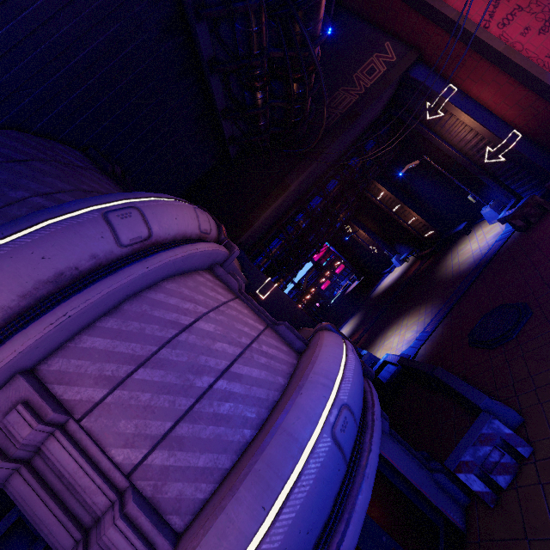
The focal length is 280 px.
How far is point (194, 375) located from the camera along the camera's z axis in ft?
14.3

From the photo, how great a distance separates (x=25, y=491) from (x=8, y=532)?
40.3 inches

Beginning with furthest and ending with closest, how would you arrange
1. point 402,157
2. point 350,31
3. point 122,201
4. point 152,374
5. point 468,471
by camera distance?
point 402,157 > point 350,31 > point 468,471 > point 122,201 > point 152,374

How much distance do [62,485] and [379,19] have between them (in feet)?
67.5

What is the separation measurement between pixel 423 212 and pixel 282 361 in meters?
21.2

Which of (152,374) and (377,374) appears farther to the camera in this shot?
(377,374)

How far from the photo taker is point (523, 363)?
7.36 metres

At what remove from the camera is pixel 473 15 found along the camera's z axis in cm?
1203

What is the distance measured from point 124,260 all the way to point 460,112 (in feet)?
55.3

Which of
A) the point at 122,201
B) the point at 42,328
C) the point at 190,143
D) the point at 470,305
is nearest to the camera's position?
the point at 42,328

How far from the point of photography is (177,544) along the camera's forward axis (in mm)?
3350

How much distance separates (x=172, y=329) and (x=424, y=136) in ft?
59.1

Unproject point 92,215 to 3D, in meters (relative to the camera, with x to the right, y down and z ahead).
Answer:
(-2.78, -0.91, 4.18)

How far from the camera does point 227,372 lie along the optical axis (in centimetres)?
461

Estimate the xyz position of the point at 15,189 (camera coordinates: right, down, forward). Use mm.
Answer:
(-4663, -1539, 4949)

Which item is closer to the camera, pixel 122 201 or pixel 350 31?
pixel 122 201

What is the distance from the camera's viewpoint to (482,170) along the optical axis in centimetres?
1536

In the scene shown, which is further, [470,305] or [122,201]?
[470,305]

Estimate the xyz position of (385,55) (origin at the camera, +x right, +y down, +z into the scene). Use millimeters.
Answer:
(5597, -11128, 13938)

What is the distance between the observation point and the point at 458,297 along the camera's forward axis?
42.5ft

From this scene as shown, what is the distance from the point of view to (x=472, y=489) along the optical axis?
5.57 meters

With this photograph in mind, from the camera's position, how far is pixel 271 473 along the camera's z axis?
328 cm

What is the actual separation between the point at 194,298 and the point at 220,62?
7.91 m
